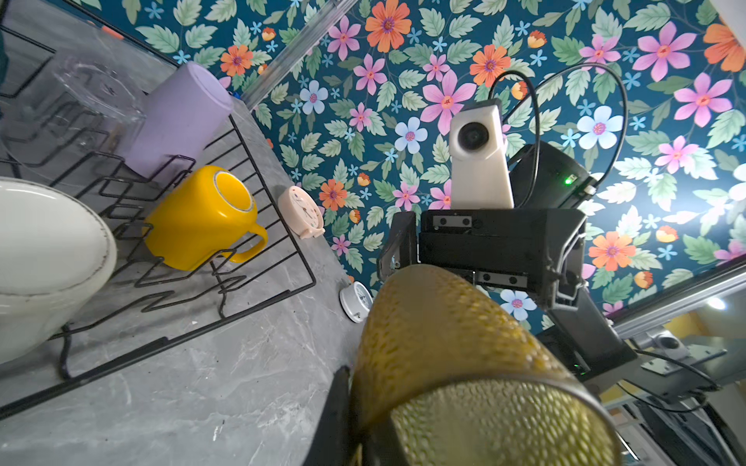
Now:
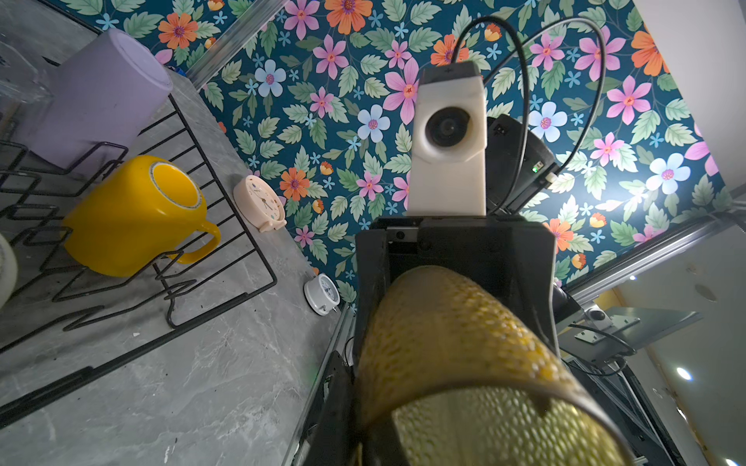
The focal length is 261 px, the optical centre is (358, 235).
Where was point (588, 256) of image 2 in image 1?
[655, 275]
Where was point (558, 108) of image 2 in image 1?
[614, 112]
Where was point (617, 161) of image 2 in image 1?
[690, 167]
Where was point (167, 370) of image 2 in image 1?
[218, 357]
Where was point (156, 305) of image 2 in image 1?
[211, 298]
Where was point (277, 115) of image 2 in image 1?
[319, 131]
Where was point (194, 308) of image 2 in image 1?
[242, 304]
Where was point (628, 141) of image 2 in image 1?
[704, 145]
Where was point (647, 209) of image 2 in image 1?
[732, 221]
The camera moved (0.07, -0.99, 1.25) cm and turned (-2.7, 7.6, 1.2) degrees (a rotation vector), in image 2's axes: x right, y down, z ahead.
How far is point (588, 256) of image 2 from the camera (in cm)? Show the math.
Match in image 1: (655, 275)
Lens distortion: small
With the camera's turn undone = (655, 275) rotated by (2.7, -7.6, -1.2) degrees = (585, 253)
Parallax in x = 585 − 588 = -3 px, too small to triangulate
Depth ≈ 68.2 cm
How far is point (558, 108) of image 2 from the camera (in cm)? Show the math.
Match in image 1: (614, 112)
Lens distortion: small, but non-square pixels can throw off triangulation
Depth ≈ 63.3 cm
